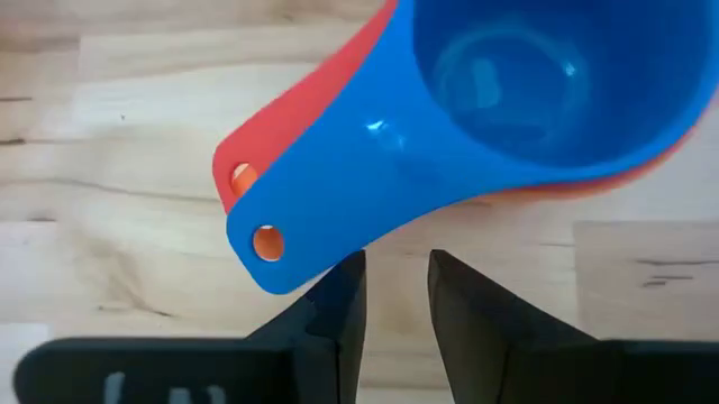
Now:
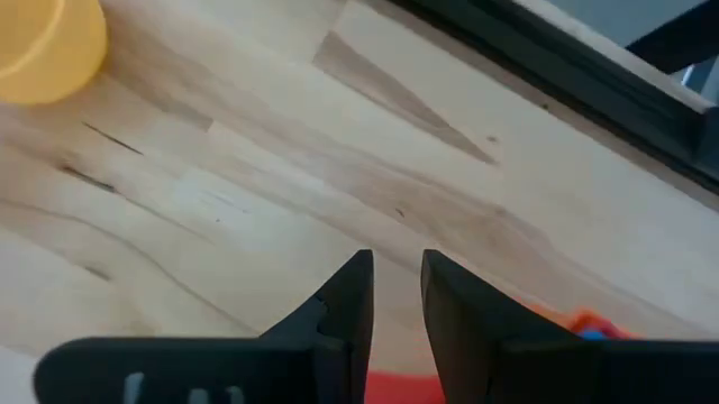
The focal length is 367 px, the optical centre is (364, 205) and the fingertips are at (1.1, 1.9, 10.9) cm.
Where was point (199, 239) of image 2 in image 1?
[114, 142]
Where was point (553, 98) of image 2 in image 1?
out of view
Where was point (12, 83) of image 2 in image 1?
out of view
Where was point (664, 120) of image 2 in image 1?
out of view
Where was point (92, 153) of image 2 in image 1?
out of view
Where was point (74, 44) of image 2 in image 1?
out of view
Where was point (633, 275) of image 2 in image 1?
out of view
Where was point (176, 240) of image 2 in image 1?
[95, 153]
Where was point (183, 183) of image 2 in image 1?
[76, 102]
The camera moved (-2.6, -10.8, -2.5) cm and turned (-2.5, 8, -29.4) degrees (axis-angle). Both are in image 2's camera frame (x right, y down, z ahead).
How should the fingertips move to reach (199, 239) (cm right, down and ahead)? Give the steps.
Match in image 1: (114, 142)
Lens distortion: small
With the camera's turn undone = (114, 142) rotated by (2.5, -8, 29.4) degrees = (106, -25)
Shift in y = -25 - 239 = -264 px
Pixels from centre = -25 - 205 = -230 px
Depth = (focal length * move down - pixels from centre * move ahead) / shift = (367 * (-10.8) - (-230) * (-2.5)) / (-264) = (-3963.6 - 575) / (-264) = -4538.6 / (-264) = 17.2 cm
Right of the camera = (x - centre x) * depth / focal length = (199 - 364) * 17.2 / 367 = -7.7 cm
Down from the camera = (y - centre y) * depth / focal length = (239 - 205) * 17.2 / 367 = 1.6 cm
Offset = (right, down, depth) - fingertips = (-7.7, 1.6, 17.2) - (1.1, 1.9, 10.9) = (-8.8, -0.3, 6.3) cm
Between the fingers? no
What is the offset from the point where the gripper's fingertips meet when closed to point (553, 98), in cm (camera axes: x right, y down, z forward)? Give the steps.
Match in image 1: out of view, so can't triangulate
Depth ≈ 19.5 cm
Right of the camera = (x - centre x) * depth / focal length = (553 - 364) * 19.5 / 367 = 10.0 cm
Down from the camera = (y - centre y) * depth / focal length = (98 - 205) * 19.5 / 367 = -5.7 cm
Offset = (right, down, depth) - fingertips = (10.0, -5.7, 19.5) - (1.1, 1.9, 10.9) = (8.9, -7.6, 8.6) cm
Between the fingers? no
